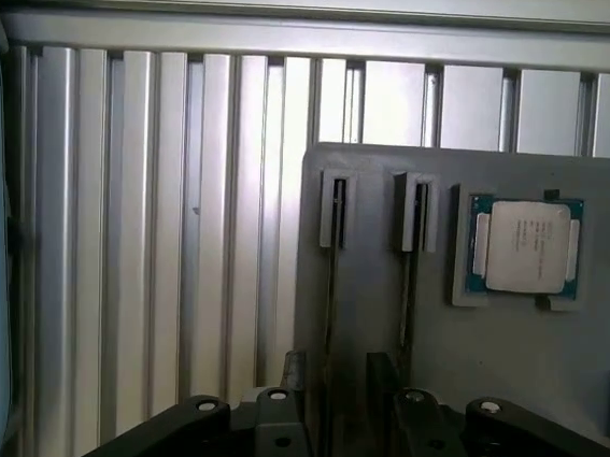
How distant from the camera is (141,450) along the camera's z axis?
81 millimetres

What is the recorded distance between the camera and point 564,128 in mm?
216

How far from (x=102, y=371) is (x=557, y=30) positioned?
29.4 centimetres

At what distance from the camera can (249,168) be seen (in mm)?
217

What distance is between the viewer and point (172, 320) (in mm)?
217

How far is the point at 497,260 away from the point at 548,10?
0.429 ft

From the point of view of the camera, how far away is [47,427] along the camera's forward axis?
0.216 metres

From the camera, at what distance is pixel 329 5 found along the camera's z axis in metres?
0.212

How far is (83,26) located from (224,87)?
77mm

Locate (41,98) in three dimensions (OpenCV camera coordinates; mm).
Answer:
(-134, -66, 214)

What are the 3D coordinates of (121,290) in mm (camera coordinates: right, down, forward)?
(-95, 32, 216)

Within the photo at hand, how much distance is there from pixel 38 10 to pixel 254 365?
211mm

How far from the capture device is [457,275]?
199 millimetres

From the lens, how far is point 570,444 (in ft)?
0.276

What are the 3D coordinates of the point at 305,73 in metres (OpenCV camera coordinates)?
(0.000, -0.078, 0.215)

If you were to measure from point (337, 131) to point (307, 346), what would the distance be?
0.109 metres

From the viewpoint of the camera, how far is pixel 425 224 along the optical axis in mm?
187

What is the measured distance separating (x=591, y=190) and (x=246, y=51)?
185 mm
